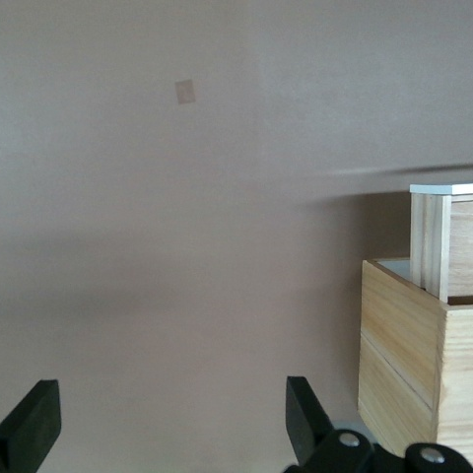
How far do I need to slide sideways to line up with the box at (432, 366)? [metres]
Answer: 0.247 m to the right.
depth of the box at (432, 366)
[metres]
Answer: Around 0.386 m.
